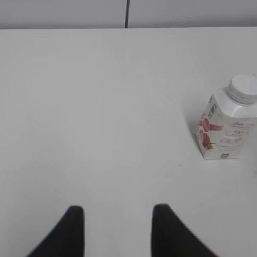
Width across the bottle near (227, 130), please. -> The width of the bottle near (227, 130) is 6.2 centimeters.
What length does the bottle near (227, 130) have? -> The longest measurement of the bottle near (227, 130) is around 12.7 centimeters.
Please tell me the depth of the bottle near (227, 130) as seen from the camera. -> Relative to the camera, the bottle near (227, 130) sits at a depth of 38.8 centimeters.
